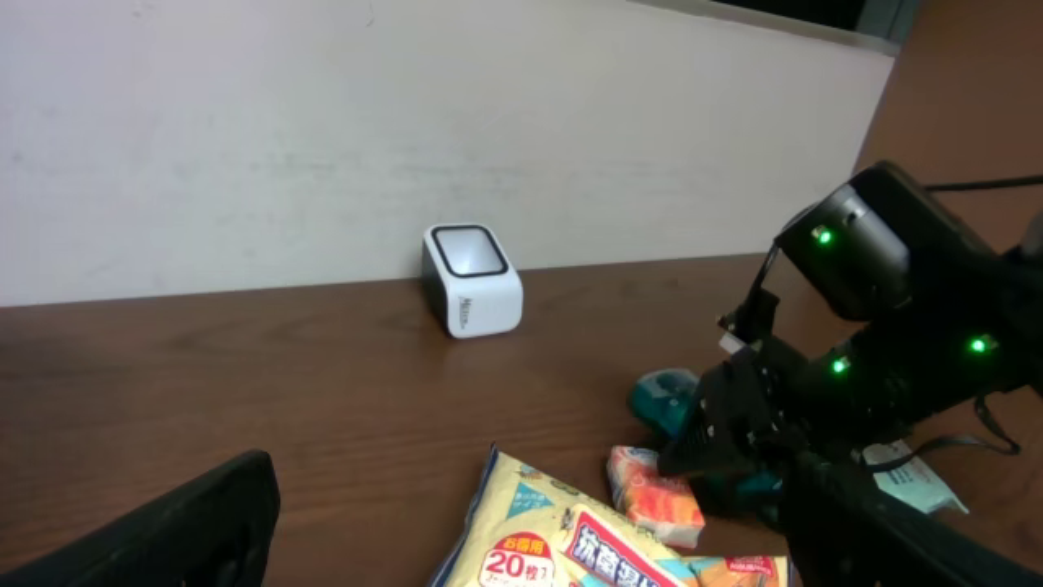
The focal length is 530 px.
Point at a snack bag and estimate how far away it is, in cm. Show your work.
Pixel: (654, 498)
Edge pixels: (610, 456), (696, 537)
Size in pixels = √((696 - 610)² + (537 - 456)²) = 118 px
True size ≈ 8.0 cm
Distance = focal length × true size / size in pixels = 530 × 8.0 / 118 = 35.9 cm
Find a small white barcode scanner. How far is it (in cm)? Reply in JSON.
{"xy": [468, 276], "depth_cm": 56.4}
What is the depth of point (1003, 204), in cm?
78.2
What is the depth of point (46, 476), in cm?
34.8
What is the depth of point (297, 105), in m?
0.542
